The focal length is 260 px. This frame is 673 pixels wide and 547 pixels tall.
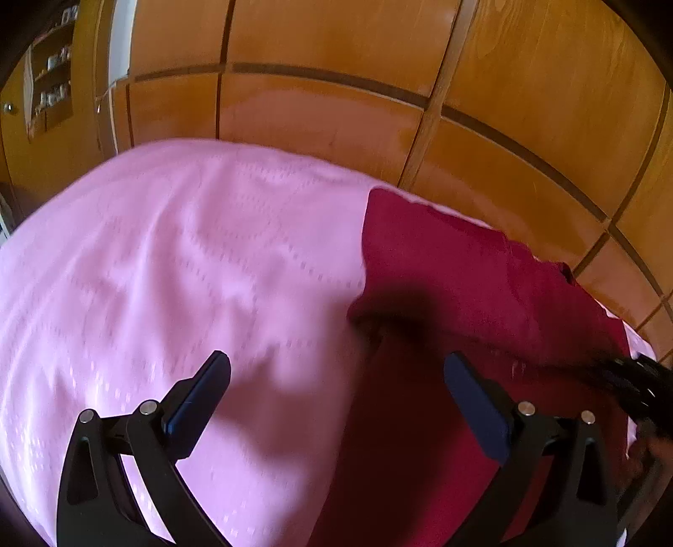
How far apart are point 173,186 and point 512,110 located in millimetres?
454

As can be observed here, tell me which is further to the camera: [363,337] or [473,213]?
[473,213]

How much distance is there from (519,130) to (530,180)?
0.274 ft

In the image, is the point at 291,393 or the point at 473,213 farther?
the point at 473,213

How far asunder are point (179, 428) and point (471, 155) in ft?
1.416

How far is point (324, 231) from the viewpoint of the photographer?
0.769 feet

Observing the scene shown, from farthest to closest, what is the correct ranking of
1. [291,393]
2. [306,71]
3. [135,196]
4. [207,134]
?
1. [207,134]
2. [306,71]
3. [135,196]
4. [291,393]

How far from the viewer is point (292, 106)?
14.05 inches

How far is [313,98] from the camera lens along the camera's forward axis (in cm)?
33.7

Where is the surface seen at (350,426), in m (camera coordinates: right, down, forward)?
(0.009, 0.083, 0.128)

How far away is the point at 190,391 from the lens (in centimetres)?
7.5

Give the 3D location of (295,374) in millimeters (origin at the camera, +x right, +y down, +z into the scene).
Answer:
(-23, 58, 147)

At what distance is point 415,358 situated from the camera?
0.158 meters

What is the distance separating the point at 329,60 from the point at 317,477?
0.471 meters

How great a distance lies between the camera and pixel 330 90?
1.053ft

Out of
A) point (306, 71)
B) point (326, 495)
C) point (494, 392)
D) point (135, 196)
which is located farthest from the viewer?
point (306, 71)

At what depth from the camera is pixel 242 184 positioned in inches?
9.99

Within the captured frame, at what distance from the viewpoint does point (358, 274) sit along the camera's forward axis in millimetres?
212

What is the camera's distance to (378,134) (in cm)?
35.0

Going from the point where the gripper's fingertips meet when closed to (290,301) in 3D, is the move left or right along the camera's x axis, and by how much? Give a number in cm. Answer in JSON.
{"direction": "left", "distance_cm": 3.1}

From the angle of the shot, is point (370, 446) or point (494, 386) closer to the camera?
point (494, 386)

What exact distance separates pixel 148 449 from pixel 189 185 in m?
0.268

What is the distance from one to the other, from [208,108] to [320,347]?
0.509 metres

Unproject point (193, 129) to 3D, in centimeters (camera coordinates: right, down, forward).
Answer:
(-30.3, -32.4, 42.7)

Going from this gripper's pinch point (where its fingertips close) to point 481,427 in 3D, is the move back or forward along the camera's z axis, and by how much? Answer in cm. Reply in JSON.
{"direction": "back", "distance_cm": 6.2}

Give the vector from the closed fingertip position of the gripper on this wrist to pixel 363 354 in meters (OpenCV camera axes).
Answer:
(0.020, 0.015, 0.035)

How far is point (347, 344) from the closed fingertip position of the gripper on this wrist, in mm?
40
